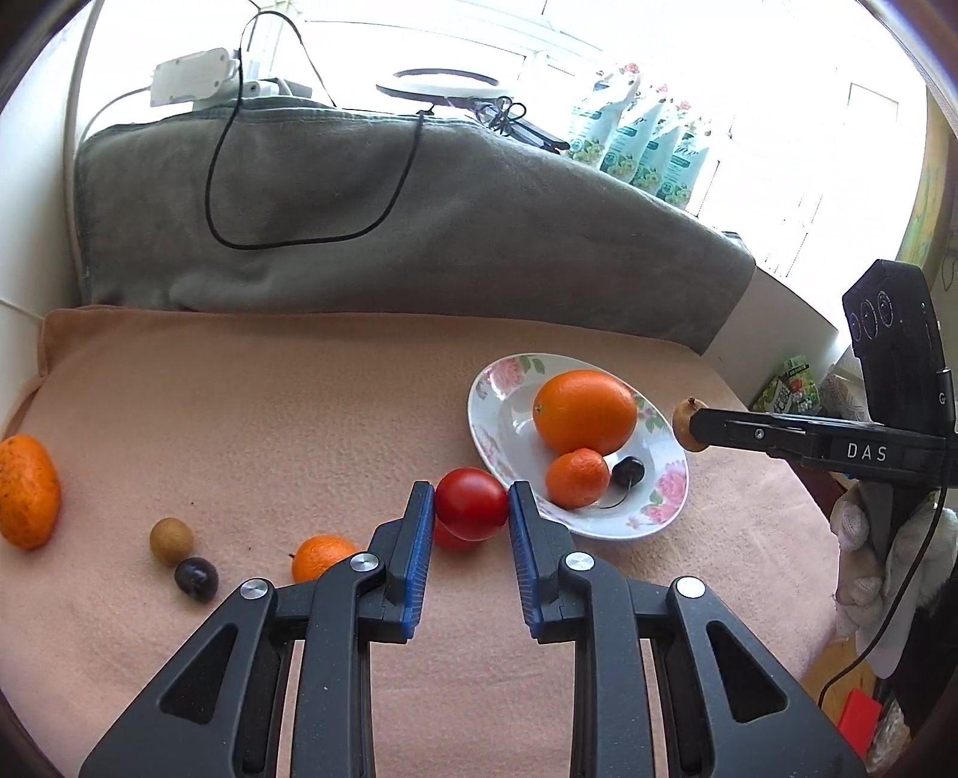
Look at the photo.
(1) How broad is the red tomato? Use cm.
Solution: 2.3 cm.
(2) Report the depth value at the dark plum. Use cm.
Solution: 12.4 cm.
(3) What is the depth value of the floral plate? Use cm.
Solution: 26.1 cm.
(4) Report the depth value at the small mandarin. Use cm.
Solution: 21.1 cm.
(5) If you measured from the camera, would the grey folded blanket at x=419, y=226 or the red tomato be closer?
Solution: The red tomato.
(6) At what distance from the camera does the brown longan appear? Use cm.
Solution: 13.0 cm.
